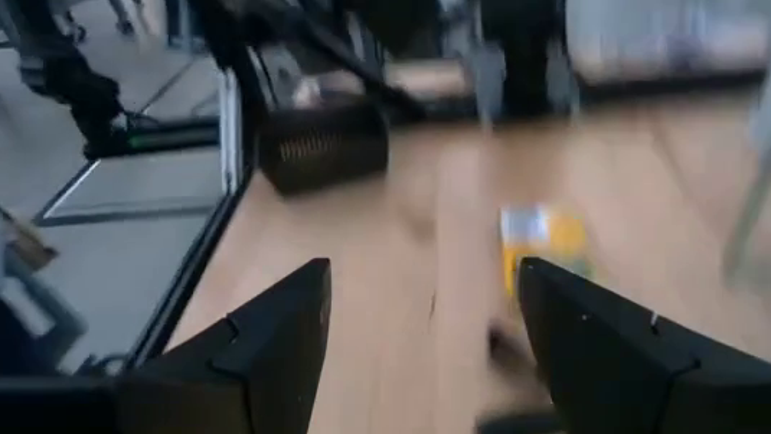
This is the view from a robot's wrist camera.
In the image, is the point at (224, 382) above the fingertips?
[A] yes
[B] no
B
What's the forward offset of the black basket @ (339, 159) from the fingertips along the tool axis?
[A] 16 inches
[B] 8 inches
A
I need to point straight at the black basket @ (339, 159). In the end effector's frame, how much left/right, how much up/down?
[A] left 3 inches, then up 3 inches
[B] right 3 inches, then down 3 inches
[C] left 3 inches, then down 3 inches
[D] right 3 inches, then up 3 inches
C
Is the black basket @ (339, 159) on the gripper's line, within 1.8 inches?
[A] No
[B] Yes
A
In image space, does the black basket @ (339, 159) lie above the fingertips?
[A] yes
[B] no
A
